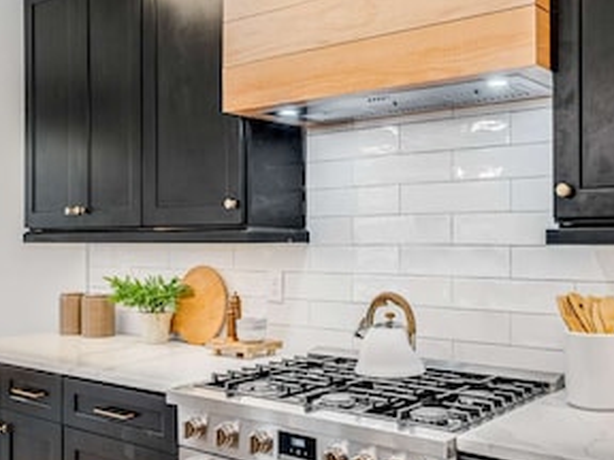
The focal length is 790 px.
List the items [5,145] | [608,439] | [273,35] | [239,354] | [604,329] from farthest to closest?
[5,145] > [239,354] > [273,35] > [604,329] > [608,439]

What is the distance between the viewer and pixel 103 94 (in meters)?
3.14

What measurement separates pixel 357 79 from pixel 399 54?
5.9 inches

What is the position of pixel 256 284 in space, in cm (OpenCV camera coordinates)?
(-19, 21, 308)

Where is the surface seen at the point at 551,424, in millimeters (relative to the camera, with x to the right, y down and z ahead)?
(570, 454, 1800)

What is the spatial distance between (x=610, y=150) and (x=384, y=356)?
3.02 feet

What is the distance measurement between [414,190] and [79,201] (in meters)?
1.44

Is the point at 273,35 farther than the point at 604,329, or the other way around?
the point at 273,35

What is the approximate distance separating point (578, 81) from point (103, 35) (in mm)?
1971

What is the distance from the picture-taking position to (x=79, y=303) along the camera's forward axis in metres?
3.59

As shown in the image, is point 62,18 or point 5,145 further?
point 5,145

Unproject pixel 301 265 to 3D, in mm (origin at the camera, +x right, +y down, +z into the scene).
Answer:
(-14, 130, 2933)

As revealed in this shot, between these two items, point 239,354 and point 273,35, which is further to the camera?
point 239,354

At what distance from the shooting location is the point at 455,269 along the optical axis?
8.17 ft

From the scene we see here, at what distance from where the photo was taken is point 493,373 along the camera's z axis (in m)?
2.35

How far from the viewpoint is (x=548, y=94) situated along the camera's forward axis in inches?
86.7

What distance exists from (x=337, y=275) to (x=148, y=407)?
783 mm

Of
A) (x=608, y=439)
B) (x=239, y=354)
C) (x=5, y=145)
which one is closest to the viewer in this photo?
(x=608, y=439)

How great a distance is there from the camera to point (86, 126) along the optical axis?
3.23 meters

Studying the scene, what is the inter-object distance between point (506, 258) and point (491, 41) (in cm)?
76

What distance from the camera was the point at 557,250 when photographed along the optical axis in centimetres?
224

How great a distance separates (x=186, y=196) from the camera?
283cm

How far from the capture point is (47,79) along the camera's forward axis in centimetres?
340
